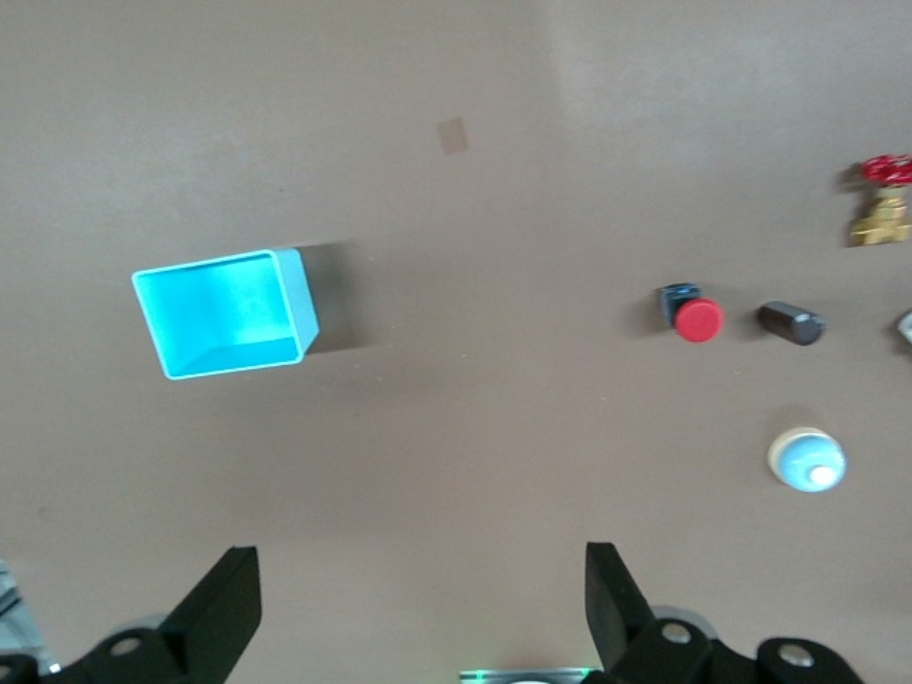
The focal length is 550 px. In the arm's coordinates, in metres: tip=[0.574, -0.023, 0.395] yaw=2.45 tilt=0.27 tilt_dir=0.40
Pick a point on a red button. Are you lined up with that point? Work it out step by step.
Red button: at (701, 317)
Spot straight below the gripper: (500, 279)
Gap right in the image ≈ 0.173 m
Gap up in the image ≈ -0.015 m
Image right, in the arm's axes = (cos(yaw), sin(yaw)) = (cos(2.45), sin(2.45)) = (-0.770, 0.638)
Image up, in the arm's axes = (-sin(yaw), cos(yaw)) = (-0.638, -0.770)
Move = gap right × image right + gap up × image up = 0.173 × (-0.770, 0.638) + (-0.015) × (-0.638, -0.770) = (-0.124, 0.122) m
Target = tip + move = (0.574, -0.023) + (-0.124, 0.122) = (0.450, 0.099) m
Length of the move = √((-0.124)² + 0.122²) = 0.174 m
Lined up (within 0.02 m)? 0.174 ≥ 0.02, so no
